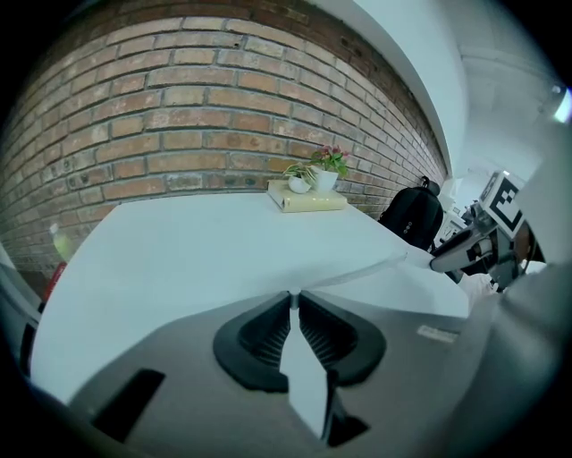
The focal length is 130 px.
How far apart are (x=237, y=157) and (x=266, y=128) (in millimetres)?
122

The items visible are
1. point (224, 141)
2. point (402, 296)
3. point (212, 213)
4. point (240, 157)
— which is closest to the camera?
point (402, 296)

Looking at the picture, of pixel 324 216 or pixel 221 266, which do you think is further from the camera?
pixel 324 216

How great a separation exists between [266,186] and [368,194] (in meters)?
0.599

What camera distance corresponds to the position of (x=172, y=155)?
265mm

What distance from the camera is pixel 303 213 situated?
35.7 centimetres

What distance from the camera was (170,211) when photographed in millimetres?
255

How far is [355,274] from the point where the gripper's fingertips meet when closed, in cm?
14.0

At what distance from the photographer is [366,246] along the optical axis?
279 mm

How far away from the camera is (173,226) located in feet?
0.711

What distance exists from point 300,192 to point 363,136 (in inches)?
17.32

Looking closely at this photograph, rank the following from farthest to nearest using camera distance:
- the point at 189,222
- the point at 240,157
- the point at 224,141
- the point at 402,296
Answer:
the point at 240,157
the point at 224,141
the point at 189,222
the point at 402,296

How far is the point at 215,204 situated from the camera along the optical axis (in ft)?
1.046

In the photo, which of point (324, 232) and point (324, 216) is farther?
point (324, 216)

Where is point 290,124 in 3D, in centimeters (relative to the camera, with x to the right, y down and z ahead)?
(0.1, -31.5, 35.7)

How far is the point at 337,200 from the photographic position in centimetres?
39.9

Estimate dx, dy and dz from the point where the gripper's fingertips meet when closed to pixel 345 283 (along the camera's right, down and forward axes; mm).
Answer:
(74, 31, 75)

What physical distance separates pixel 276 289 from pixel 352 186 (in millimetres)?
624

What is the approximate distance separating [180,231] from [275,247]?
182 millimetres

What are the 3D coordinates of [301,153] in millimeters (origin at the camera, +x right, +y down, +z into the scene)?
(38, -250, 424)

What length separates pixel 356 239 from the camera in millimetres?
296

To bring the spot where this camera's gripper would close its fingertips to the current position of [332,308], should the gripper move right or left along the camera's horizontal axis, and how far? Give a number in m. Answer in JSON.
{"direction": "right", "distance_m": 0.018}

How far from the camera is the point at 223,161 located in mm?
339

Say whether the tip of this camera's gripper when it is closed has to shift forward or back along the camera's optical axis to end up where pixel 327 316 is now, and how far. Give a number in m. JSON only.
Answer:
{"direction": "back", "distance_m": 0.040}

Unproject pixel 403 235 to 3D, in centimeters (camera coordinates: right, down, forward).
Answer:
(65.2, 5.1, 64.4)

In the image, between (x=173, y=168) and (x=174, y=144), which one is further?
(x=173, y=168)

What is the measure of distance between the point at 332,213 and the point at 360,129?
1.352 feet
